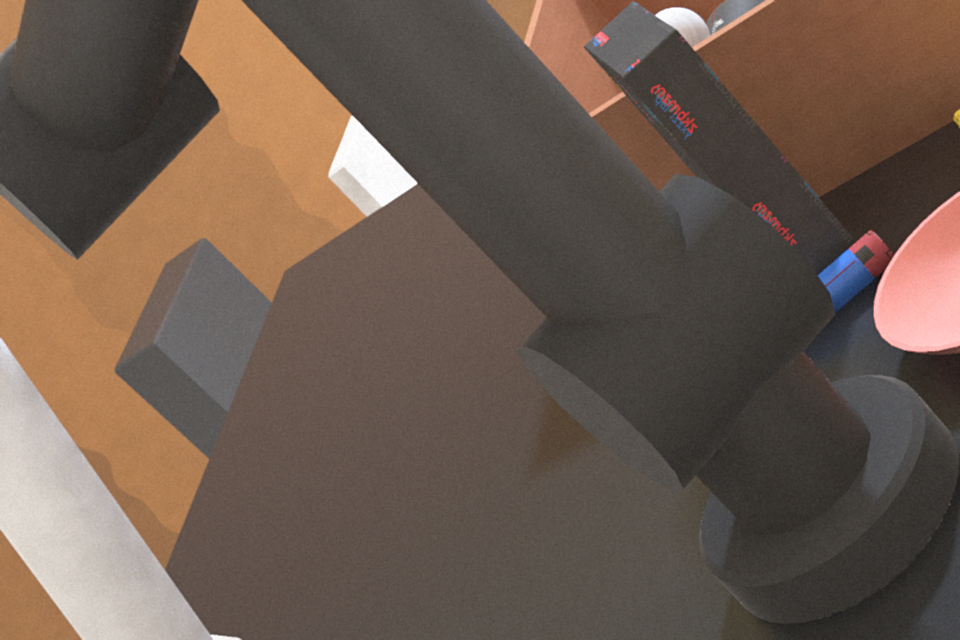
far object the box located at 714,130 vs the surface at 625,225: The box located at 714,130
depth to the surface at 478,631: 42.7 in
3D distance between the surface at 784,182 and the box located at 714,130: 2.0 in
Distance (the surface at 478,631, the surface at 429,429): 9.8 in
